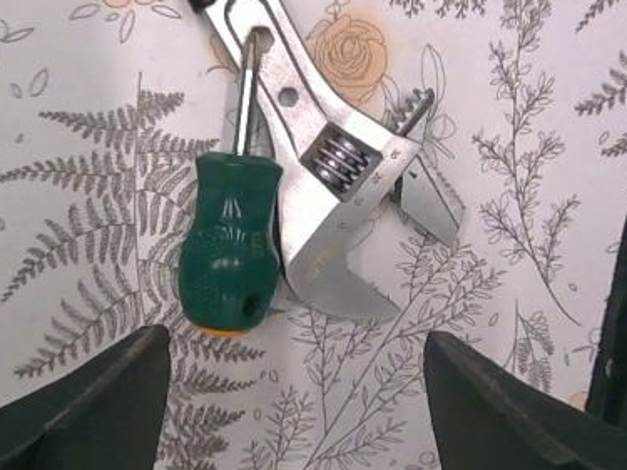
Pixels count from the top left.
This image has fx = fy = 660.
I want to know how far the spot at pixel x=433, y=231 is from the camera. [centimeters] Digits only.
23.2
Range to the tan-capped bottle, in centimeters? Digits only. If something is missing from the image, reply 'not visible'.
not visible
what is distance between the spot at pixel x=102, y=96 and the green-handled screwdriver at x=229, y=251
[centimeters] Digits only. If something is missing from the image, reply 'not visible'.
7.2
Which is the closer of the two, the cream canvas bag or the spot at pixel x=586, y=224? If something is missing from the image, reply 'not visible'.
not visible
